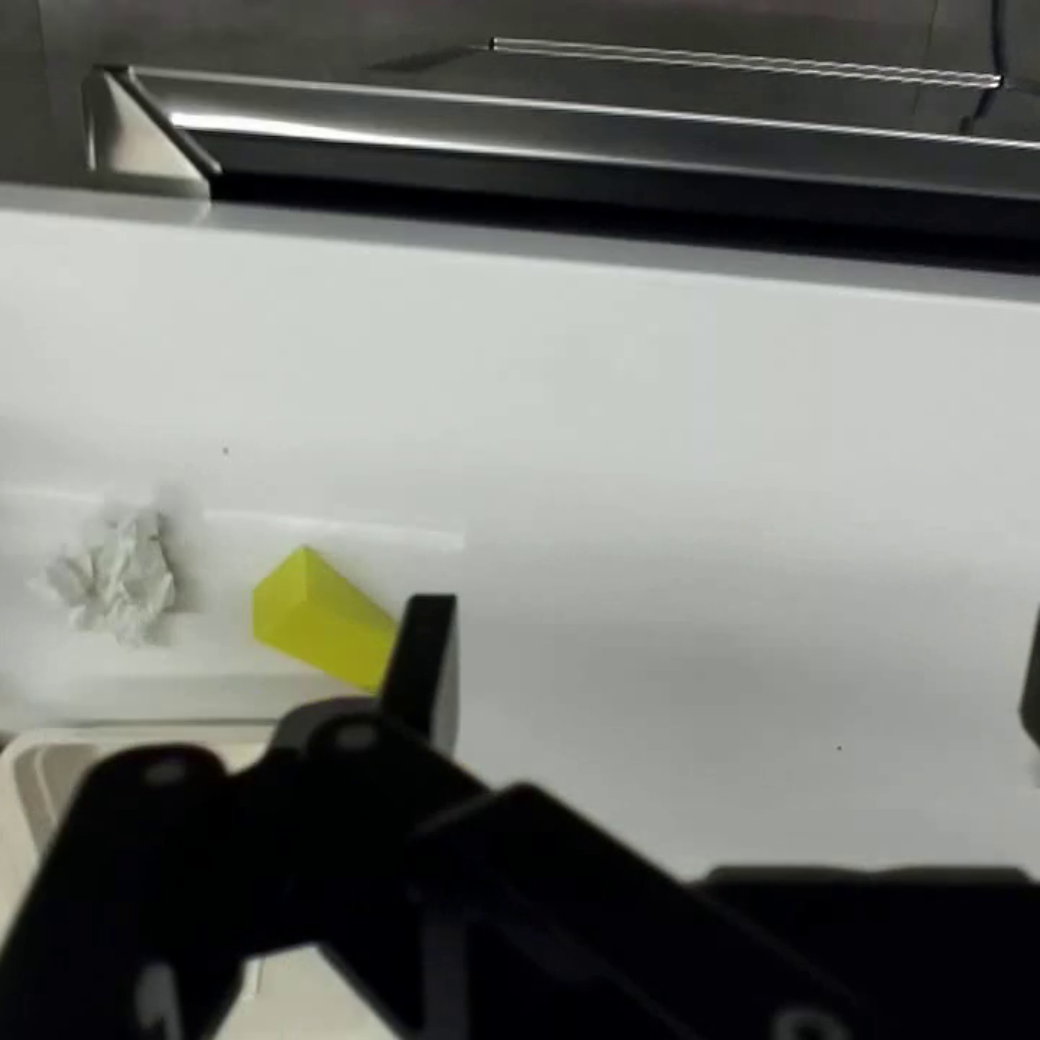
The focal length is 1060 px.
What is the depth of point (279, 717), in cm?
41.5
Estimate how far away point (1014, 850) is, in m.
0.427
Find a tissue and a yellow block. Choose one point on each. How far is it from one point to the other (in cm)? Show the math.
Tissue: pixel (104, 579), depth ≈ 37.3 cm
Yellow block: pixel (322, 623), depth ≈ 37.2 cm
Difference in the image plane ≈ 7.8 cm
Depth difference = 37.3 - 37.2 = 0.1 cm
Total distance = √(difference in the image plane² + depth difference²) = √(7.8² + 0.1²) = 7.8 cm
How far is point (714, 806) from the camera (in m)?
0.426
